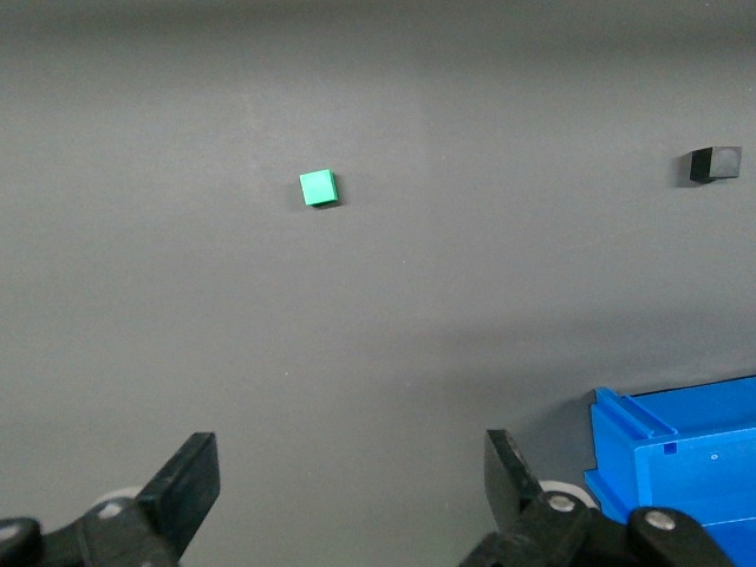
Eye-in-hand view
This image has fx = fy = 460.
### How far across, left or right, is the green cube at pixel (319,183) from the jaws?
0.063m to the left

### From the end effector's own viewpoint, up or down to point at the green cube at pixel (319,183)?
Up

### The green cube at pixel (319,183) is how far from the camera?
0.532m

